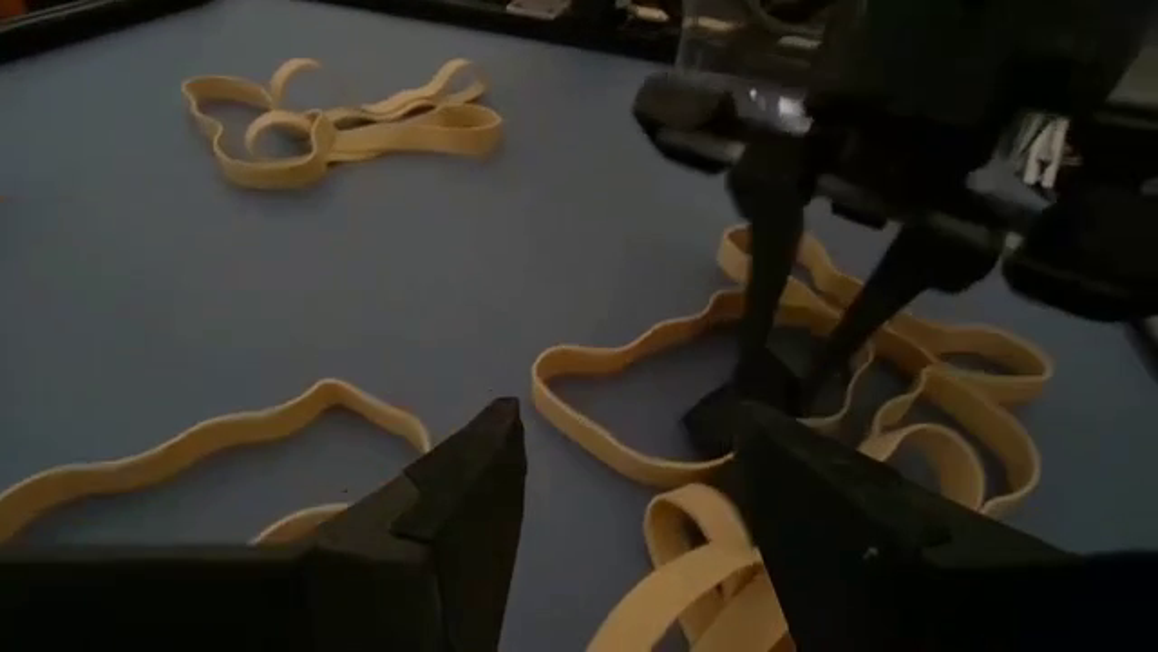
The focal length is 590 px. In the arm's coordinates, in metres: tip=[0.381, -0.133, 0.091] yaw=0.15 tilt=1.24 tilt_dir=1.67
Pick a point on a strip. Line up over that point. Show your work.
Strip: pixel (66, 482)
Where the gripper would land: (576, 635)
Offset right in the image ≈ -0.156 m
Offset up in the image ≈ 0.034 m
Image right, in the arm's axes = (cos(yaw), sin(yaw)) = (cos(0.15), sin(0.15)) = (0.989, 0.149)
Image up, in the arm's axes = (-sin(yaw), cos(yaw)) = (-0.149, 0.989)
Move = offset right × image right + offset up × image up = -0.156 × (0.989, 0.149) + 0.034 × (-0.149, 0.989) = (-0.159, 0.010) m
New position = tip + move = (0.381, -0.133) + (-0.159, 0.010) = (0.222, -0.123) m
Distance to move = √((-0.159)² + 0.010²) = 0.159 m
Already lined up (within 0.02 m)? 0.159 ≥ 0.02, so no
